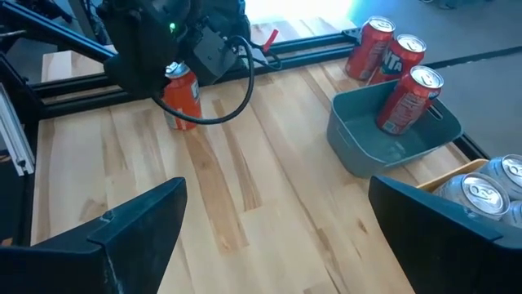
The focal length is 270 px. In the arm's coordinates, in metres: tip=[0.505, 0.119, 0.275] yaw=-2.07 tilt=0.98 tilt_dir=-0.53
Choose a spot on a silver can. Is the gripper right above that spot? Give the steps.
Silver can: pixel (471, 189)
Where the gripper would land: (254, 288)
Error right in the image ≈ 0.257 m
Error up in the image ≈ 0.095 m
Image right, in the arm's axes = (cos(yaw), sin(yaw)) = (cos(-2.07), sin(-2.07)) = (-0.479, -0.878)
Image up, in the arm's axes = (-sin(yaw), cos(yaw)) = (0.878, -0.479)
Move = error right · image right + error up · image up = 0.257 · (-0.479, -0.878) + 0.095 · (0.878, -0.479) = (-0.040, -0.271) m
New position = tip + move = (0.505, 0.119) + (-0.040, -0.271) = (0.465, -0.152) m
Length of the move = √((-0.040)² + (-0.271)²) = 0.274 m
Lined up (within 0.02 m)? 0.274 ≥ 0.02, so no
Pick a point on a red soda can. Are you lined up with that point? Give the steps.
Red soda can: pixel (413, 95)
Where the gripper would land: (254, 288)
Error right in the image ≈ 0.253 m
Error up in the image ≈ 0.272 m
Image right, in the arm's axes = (cos(yaw), sin(yaw)) = (cos(-2.07), sin(-2.07)) = (-0.479, -0.878)
Image up, in the arm's axes = (-sin(yaw), cos(yaw)) = (0.878, -0.479)
Move = error right · image right + error up · image up = 0.253 · (-0.479, -0.878) + 0.272 · (0.878, -0.479) = (0.118, -0.352) m
New position = tip + move = (0.505, 0.119) + (0.118, -0.352) = (0.623, -0.233) m
Length of the move = √(0.118² + (-0.352)²) = 0.371 m
Lined up (within 0.02 m)? 0.371 ≥ 0.02, so no
